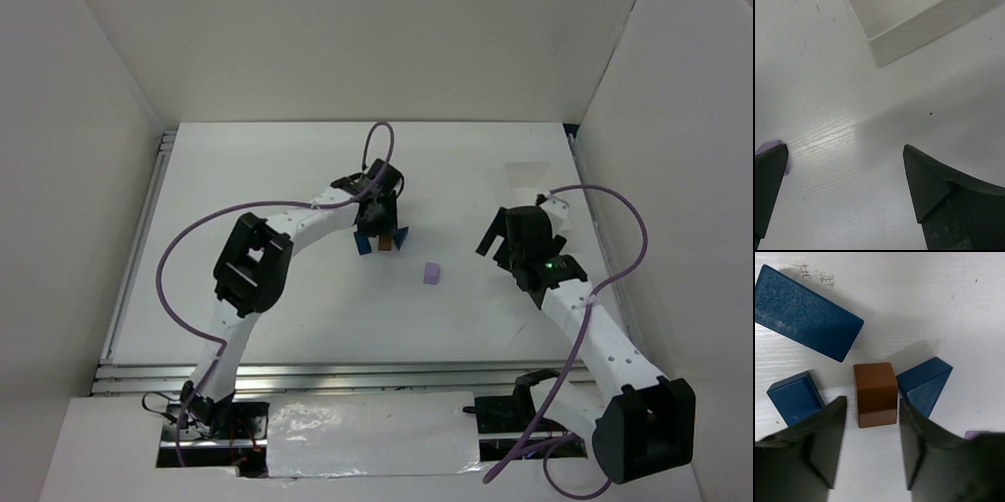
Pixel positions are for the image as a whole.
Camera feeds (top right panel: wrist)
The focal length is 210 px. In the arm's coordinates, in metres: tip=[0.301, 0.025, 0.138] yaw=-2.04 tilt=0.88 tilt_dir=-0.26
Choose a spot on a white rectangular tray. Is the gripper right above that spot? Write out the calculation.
White rectangular tray: at (915, 21)
Going straight down, the gripper lands at: (870, 137)
Offset right in the image ≈ 0.051 m
Offset up in the image ≈ 0.103 m
Image right, in the arm's axes = (cos(yaw), sin(yaw)) = (cos(-2.04), sin(-2.04)) = (-0.452, -0.892)
Image up, in the arm's axes = (-sin(yaw), cos(yaw)) = (0.892, -0.452)
Move = offset right × image right + offset up × image up = 0.051 × (-0.452, -0.892) + 0.103 × (0.892, -0.452) = (0.069, -0.092) m
Target = tip + move = (0.301, 0.025) + (0.069, -0.092) = (0.370, -0.067) m
Length of the move = √(0.069² + (-0.092)²) = 0.115 m
Lined up (within 0.02 m)? 0.115 ≥ 0.02, so no
